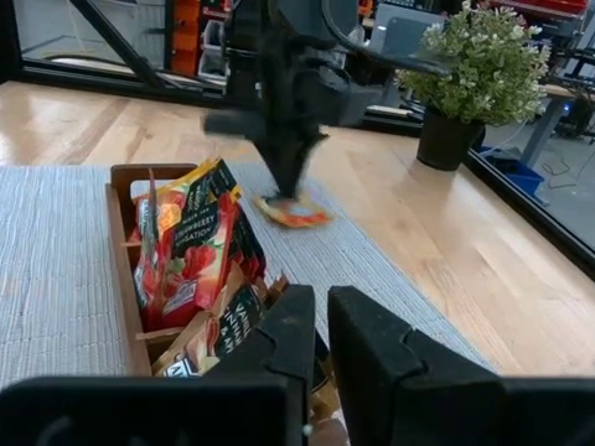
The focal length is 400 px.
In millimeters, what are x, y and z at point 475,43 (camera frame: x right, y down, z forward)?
(217, -219, 501)

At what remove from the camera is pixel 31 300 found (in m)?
0.259

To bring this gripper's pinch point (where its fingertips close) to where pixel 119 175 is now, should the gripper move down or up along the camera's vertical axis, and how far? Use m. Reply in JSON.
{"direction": "up", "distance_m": 0.055}

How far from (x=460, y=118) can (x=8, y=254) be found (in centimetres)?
52.7

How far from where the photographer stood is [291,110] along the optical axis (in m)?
0.366

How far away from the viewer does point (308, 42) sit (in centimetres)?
31.3

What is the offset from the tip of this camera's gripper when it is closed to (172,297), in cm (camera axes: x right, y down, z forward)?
(-6.8, 1.8, 8.9)

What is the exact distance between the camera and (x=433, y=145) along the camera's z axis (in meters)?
0.600

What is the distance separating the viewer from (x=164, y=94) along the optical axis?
0.638m

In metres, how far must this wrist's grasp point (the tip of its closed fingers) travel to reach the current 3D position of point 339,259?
0.261

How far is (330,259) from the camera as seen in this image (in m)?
0.366

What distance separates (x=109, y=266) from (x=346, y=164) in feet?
1.172

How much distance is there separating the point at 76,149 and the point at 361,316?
0.462 metres

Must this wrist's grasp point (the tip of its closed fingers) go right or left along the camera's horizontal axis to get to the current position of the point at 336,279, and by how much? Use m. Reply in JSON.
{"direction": "right", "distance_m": 0.026}

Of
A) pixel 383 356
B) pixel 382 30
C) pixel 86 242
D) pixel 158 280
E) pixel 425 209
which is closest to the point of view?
pixel 383 356

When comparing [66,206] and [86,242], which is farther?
[66,206]

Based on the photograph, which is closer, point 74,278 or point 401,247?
point 74,278

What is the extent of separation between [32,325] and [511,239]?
18.41 inches

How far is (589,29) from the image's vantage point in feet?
12.078

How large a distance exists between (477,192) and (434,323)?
31.3 cm

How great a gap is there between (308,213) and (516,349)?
218mm

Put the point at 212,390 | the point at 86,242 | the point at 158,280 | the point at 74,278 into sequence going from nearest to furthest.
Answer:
the point at 212,390 → the point at 158,280 → the point at 74,278 → the point at 86,242

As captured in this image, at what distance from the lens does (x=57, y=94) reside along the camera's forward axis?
580 millimetres

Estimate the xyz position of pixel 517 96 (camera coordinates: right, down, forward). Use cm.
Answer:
(27.1, -15.7, 50.8)

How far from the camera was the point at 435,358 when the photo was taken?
2.54 inches

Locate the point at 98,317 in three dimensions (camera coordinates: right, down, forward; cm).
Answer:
(-13.1, 6.2, 25.9)

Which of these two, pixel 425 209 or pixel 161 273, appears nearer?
pixel 161 273
